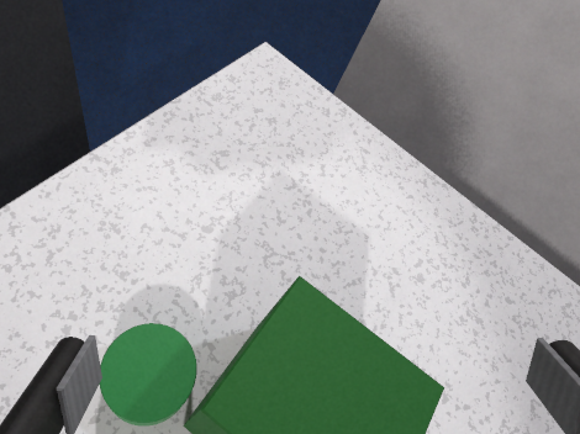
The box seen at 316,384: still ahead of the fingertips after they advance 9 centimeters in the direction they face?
no
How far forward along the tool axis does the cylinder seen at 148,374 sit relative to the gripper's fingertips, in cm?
8.0 centimeters
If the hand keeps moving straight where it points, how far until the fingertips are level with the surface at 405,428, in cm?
3.8 centimeters
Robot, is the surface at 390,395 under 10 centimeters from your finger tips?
yes
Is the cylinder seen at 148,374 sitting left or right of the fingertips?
left
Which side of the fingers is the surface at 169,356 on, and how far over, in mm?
left by 58 millimeters
